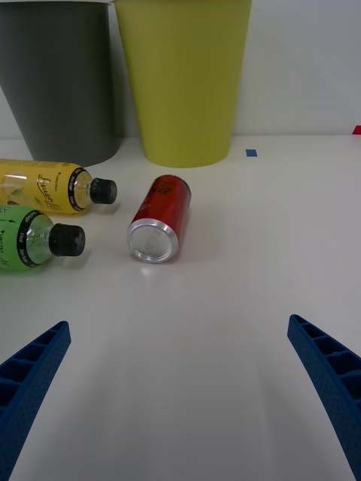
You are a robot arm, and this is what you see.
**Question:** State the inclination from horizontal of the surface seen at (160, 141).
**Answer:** around 83 degrees

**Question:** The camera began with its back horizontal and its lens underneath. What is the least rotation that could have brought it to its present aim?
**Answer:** around 53 degrees

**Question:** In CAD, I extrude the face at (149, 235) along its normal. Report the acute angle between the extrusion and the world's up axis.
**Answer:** around 89 degrees

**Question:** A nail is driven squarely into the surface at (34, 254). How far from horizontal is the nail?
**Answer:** around 4 degrees

